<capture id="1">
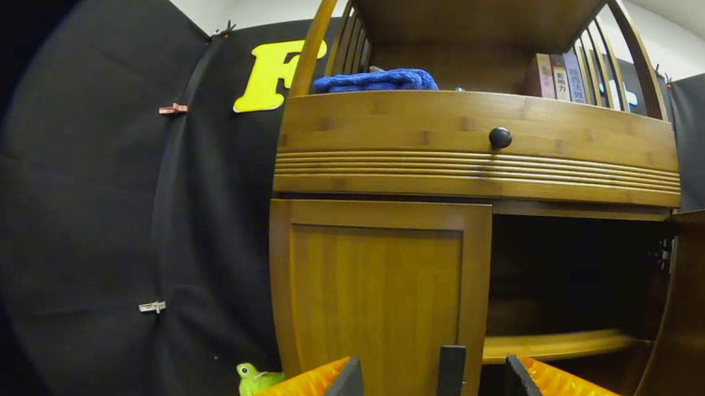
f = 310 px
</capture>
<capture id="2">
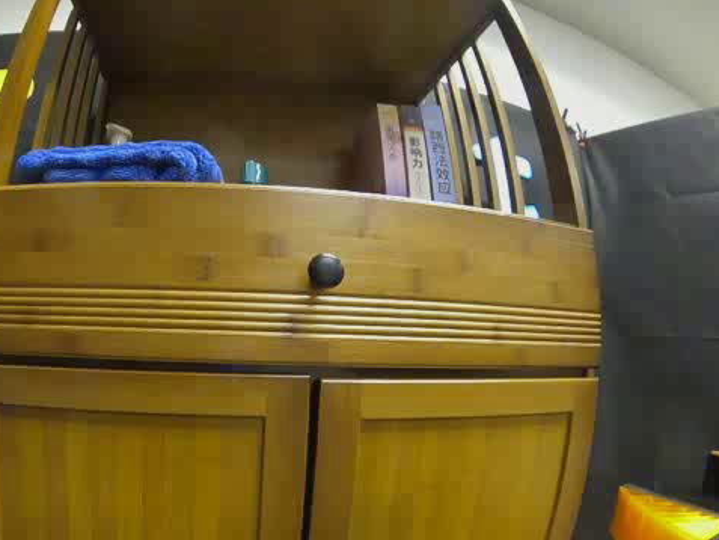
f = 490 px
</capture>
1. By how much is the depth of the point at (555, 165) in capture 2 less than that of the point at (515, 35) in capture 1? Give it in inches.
4.8 inches.
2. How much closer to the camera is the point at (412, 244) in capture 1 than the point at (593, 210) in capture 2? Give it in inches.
45.8 inches.
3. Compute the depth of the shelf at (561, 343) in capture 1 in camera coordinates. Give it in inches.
11.5 inches.
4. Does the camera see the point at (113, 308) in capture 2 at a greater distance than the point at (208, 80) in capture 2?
No.
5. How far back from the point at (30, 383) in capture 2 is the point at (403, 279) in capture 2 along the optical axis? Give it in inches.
4.1 inches.
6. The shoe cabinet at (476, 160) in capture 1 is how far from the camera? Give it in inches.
12.9 inches.
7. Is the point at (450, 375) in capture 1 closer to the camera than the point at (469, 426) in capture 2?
Yes.
